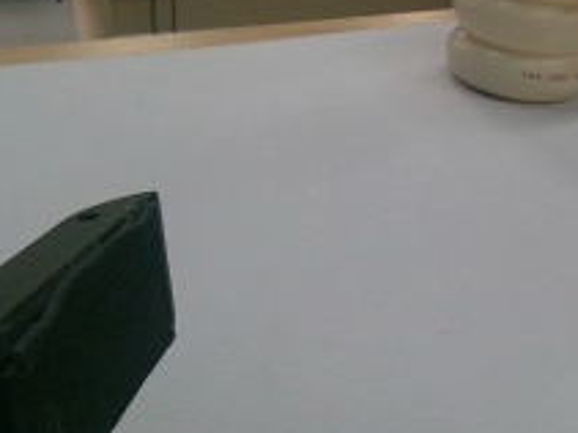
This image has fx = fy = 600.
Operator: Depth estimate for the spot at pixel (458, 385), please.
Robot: I'd say 7.3 inches.
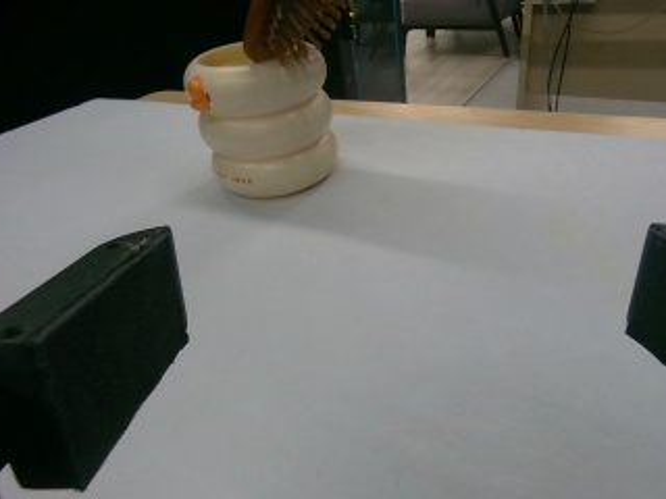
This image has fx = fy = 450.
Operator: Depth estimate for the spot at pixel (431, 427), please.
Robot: I'd say 7.1 inches.
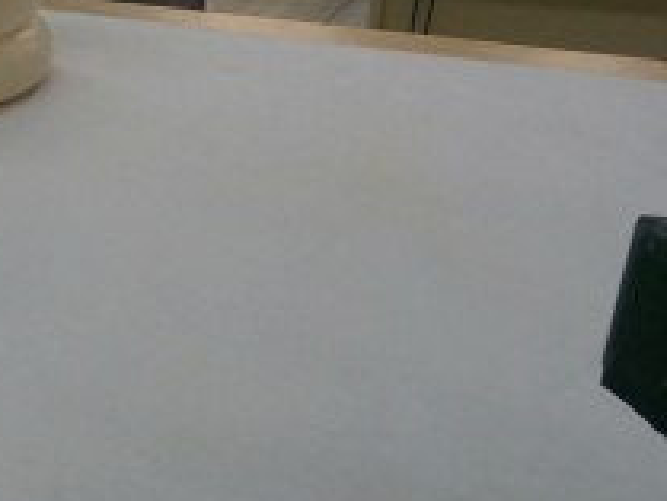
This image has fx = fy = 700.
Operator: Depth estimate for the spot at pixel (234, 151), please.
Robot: I'd say 12.0 inches.
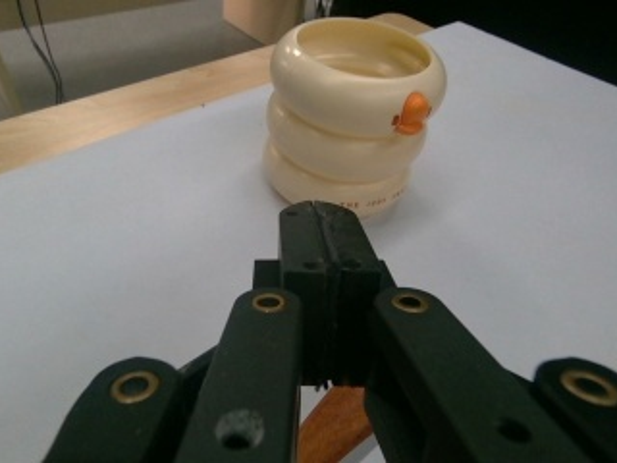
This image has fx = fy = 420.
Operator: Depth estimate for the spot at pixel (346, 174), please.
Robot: I'd say 9.9 inches.
